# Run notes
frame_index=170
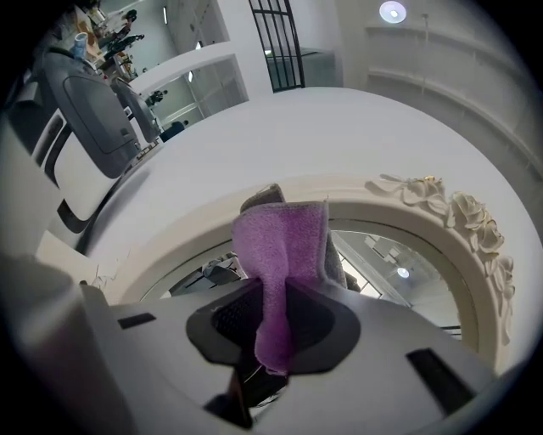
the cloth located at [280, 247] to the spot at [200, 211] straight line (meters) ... 0.117
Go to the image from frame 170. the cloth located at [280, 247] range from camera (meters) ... 0.100
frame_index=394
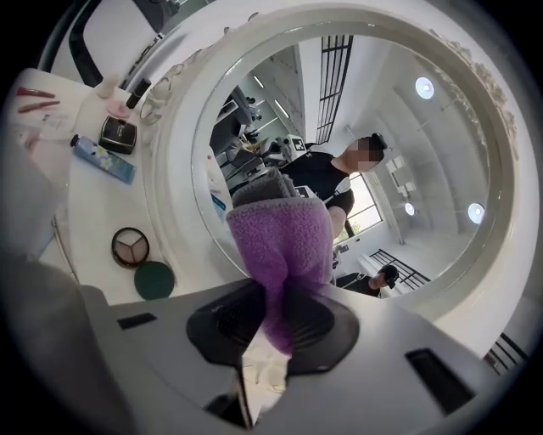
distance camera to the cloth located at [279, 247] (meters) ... 0.095
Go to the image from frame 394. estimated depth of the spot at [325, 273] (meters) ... 0.097
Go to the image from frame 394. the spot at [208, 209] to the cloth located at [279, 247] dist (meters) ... 0.108
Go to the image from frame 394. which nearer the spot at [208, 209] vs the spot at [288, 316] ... spot at [288, 316]
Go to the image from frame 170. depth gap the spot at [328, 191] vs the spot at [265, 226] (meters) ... 0.027
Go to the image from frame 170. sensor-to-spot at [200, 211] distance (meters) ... 0.153
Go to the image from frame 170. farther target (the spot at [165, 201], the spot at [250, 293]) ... spot at [165, 201]
